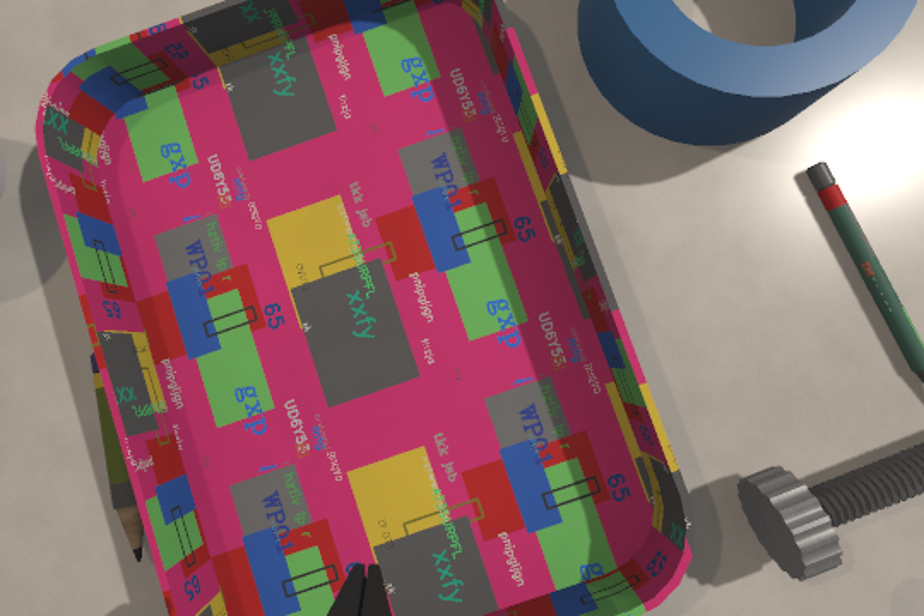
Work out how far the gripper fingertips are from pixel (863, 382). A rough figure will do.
23 centimeters
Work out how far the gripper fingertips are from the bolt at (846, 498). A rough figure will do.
19 centimeters
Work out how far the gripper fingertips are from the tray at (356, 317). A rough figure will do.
15 centimeters
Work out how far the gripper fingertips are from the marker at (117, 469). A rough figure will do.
17 centimeters
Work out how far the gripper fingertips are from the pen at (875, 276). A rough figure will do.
24 centimeters
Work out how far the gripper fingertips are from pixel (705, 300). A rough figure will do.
19 centimeters
